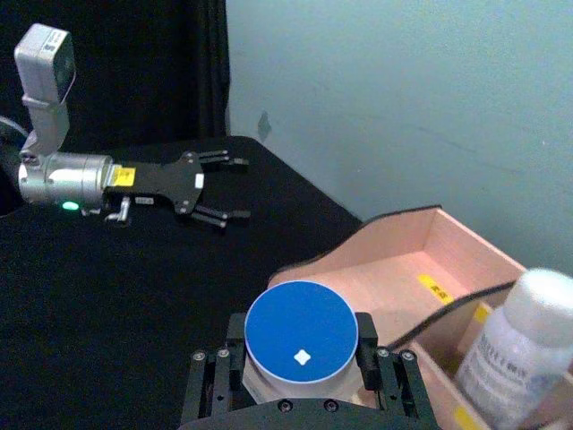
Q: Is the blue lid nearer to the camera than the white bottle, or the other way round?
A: I'd say the blue lid.
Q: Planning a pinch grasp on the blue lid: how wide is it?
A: 0.045m or so.
